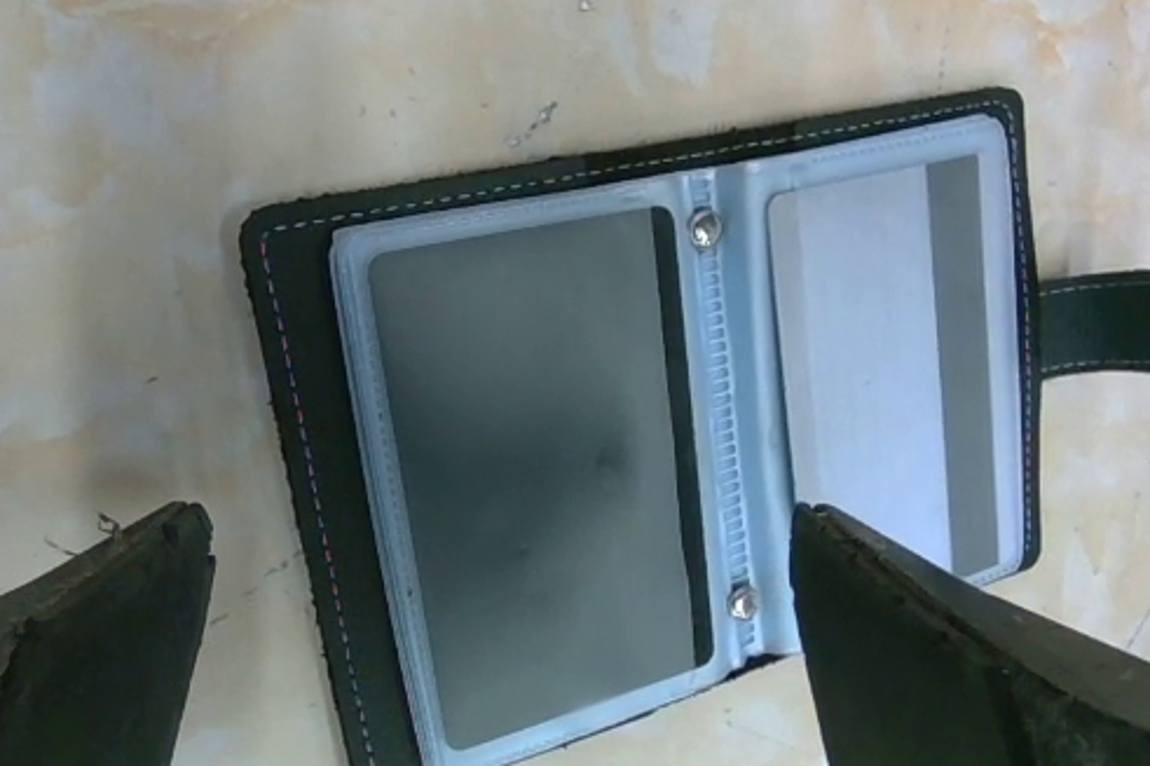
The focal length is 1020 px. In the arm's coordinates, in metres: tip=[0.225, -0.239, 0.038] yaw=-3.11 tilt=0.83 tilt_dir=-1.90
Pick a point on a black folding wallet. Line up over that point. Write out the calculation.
Black folding wallet: pixel (621, 347)
Where the gripper would land: (462, 509)
Offset right in the picture ≈ 0.029 m
Offset up in the picture ≈ 0.025 m
Picture right, in the arm's axes = (cos(yaw), sin(yaw)) = (cos(-3.11), sin(-3.11)) = (-1.000, -0.032)
Picture up, in the arm's axes = (-sin(yaw), cos(yaw)) = (0.032, -1.000)
Move = offset right × picture right + offset up × picture up = 0.029 × (-1.000, -0.032) + 0.025 × (0.032, -1.000) = (-0.028, -0.026) m
New position = tip + move = (0.225, -0.239) + (-0.028, -0.026) = (0.197, -0.265) m
Distance to move = √((-0.028)² + (-0.026)²) = 0.038 m
Lined up already (within 0.02 m)? 0.038 ≥ 0.02, so no
